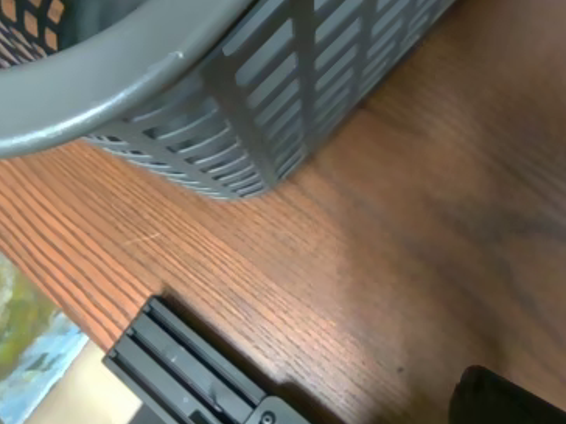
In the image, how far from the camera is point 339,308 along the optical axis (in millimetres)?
351

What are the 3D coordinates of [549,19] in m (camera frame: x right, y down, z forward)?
(0.183, -0.134, 0.377)

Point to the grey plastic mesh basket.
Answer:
(227, 106)

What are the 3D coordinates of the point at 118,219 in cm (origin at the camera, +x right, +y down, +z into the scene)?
(-12.9, 0.6, 38.3)

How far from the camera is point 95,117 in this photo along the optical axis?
111mm

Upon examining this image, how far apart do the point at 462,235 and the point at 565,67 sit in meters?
0.135

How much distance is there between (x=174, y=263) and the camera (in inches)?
14.60

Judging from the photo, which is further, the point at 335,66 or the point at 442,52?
the point at 442,52

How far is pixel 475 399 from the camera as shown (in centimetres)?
9.3

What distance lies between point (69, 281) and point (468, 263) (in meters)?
0.290

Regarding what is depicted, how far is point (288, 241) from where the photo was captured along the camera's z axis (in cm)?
36.4

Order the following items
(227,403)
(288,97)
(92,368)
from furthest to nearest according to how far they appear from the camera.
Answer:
(92,368) → (227,403) → (288,97)

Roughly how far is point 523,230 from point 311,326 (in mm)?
150

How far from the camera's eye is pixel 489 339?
1.104ft

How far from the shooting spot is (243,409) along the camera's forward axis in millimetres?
322

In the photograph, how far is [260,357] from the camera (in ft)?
1.148

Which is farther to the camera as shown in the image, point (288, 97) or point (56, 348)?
point (56, 348)

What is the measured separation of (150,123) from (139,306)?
0.808ft
